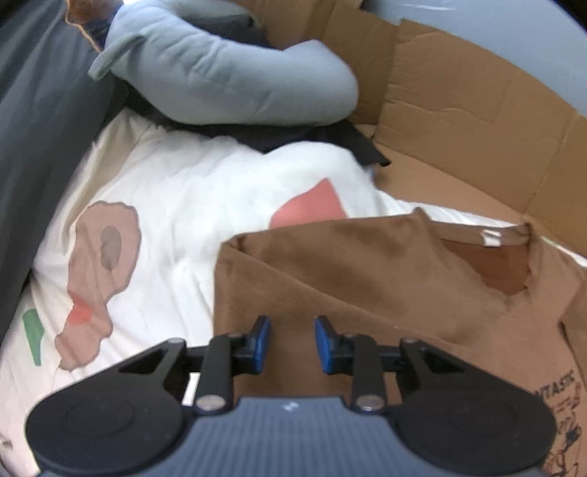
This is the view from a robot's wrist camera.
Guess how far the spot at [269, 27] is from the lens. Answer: 0.277 m.
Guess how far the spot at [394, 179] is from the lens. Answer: 0.332 m.
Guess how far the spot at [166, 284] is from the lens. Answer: 0.168 m.
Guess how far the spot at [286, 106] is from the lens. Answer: 0.199 m.
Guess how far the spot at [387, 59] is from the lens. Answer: 0.279 m.
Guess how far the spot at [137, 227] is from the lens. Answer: 0.175 m.
